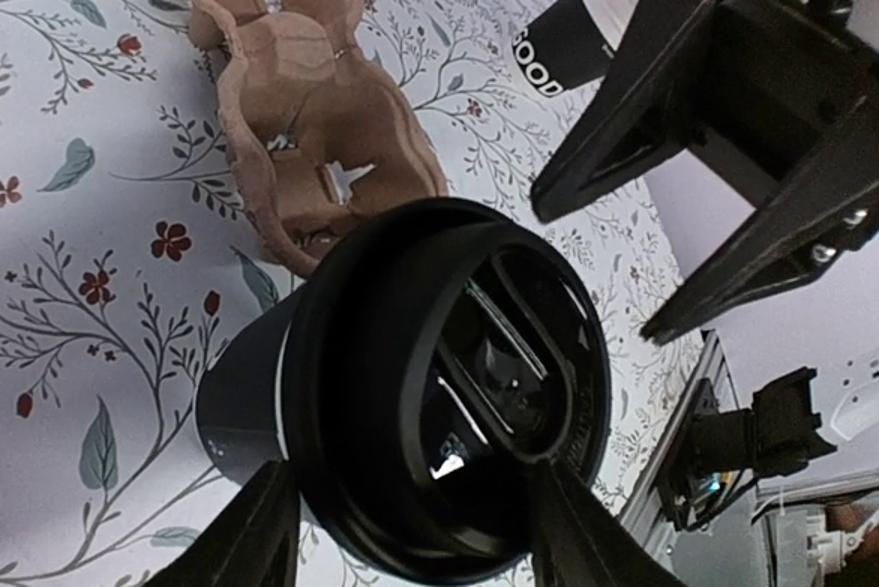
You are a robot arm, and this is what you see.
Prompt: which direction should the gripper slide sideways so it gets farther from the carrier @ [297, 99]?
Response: right

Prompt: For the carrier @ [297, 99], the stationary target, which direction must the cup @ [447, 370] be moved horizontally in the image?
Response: left

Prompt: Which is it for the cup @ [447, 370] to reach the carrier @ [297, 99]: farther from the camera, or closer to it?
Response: farther

